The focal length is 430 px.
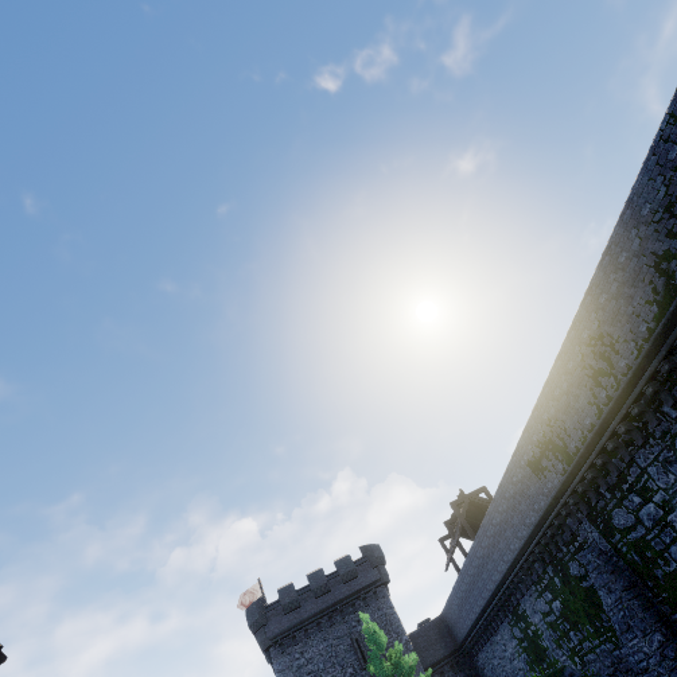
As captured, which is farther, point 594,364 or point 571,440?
point 571,440

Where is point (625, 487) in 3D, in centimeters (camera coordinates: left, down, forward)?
(-1034, 536, 1490)

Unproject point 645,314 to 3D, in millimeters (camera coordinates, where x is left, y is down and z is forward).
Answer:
(-8866, -701, 11782)

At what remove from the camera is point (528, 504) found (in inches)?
785

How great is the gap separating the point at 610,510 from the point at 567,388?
5.09 m

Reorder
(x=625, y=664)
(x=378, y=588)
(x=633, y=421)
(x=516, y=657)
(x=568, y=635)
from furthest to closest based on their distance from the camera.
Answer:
(x=378, y=588) → (x=516, y=657) → (x=568, y=635) → (x=625, y=664) → (x=633, y=421)

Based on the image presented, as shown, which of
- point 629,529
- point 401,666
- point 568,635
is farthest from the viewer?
point 401,666

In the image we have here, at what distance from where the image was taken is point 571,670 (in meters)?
17.5

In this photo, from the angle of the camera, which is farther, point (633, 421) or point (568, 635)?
point (568, 635)

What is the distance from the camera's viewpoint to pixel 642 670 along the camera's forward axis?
47.7ft

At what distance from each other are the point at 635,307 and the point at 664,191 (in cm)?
330

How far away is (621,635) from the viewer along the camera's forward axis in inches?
609

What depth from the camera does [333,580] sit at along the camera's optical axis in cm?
3639

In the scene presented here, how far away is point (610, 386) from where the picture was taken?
537 inches

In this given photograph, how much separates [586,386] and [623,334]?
2.70 m

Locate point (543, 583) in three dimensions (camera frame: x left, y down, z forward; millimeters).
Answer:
(-10525, 12488, 21598)

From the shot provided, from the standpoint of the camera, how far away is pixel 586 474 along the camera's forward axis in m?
16.0

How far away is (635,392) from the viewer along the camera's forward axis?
12.9 m

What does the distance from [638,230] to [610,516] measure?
11.0 m

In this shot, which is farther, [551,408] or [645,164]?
[551,408]

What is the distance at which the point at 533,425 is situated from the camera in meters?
17.9

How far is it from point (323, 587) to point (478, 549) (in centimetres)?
1536

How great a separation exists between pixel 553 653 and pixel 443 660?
50.0ft
